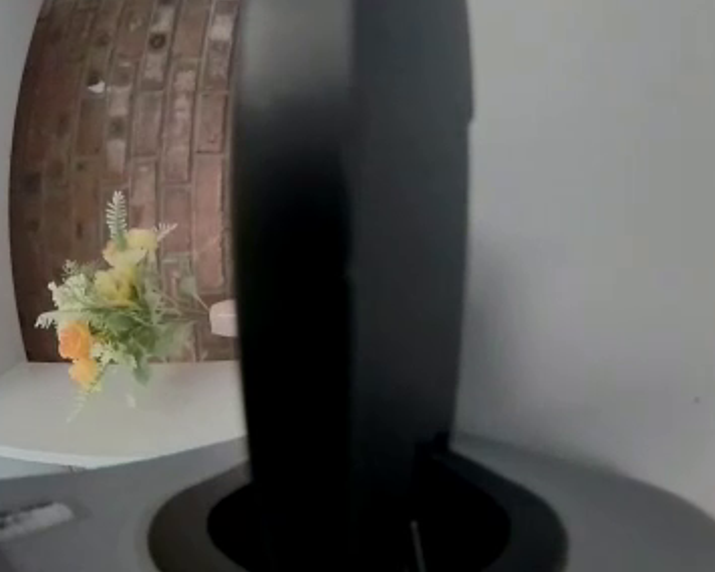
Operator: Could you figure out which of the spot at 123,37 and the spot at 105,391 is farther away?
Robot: It would be the spot at 123,37.
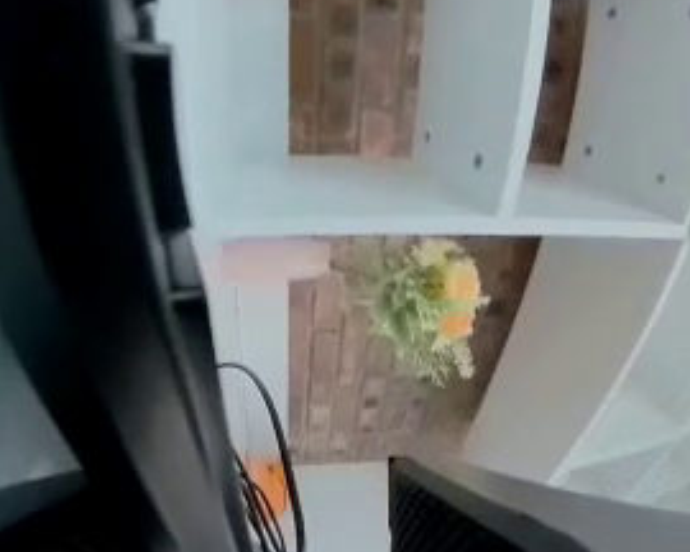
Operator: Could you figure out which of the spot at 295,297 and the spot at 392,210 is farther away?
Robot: It would be the spot at 295,297.
